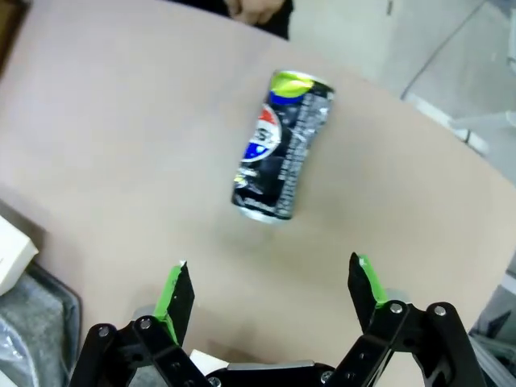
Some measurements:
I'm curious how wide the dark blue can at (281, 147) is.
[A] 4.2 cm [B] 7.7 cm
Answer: [A] 4.2 cm
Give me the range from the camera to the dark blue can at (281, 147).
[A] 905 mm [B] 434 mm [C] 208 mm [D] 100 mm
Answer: [C] 208 mm
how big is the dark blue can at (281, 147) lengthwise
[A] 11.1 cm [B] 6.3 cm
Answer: [A] 11.1 cm
